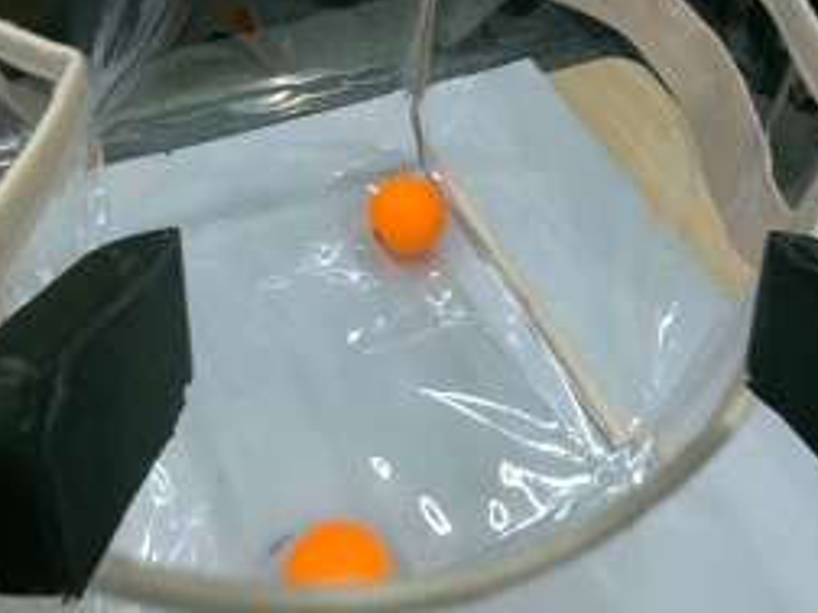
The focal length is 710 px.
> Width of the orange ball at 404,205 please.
1.5 inches
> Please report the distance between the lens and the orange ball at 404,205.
14.3 inches
